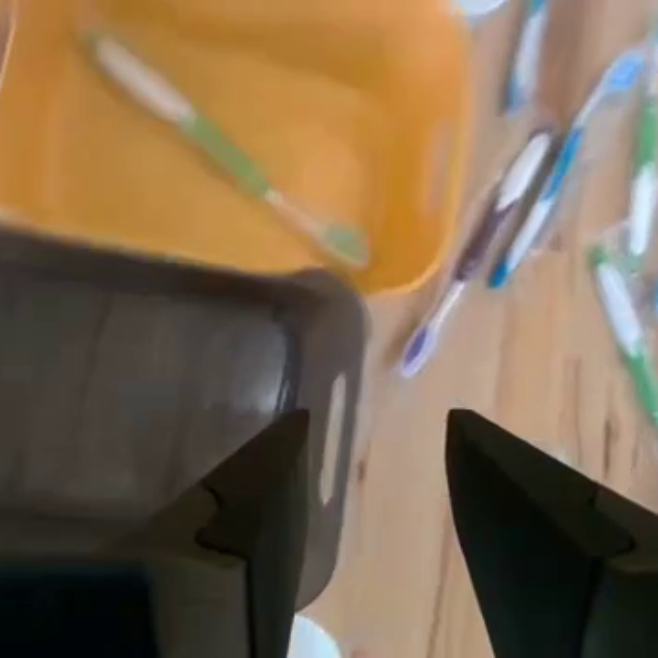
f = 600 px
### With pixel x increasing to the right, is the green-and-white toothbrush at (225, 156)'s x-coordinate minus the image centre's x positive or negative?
negative

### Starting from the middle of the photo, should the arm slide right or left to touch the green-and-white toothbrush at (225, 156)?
left

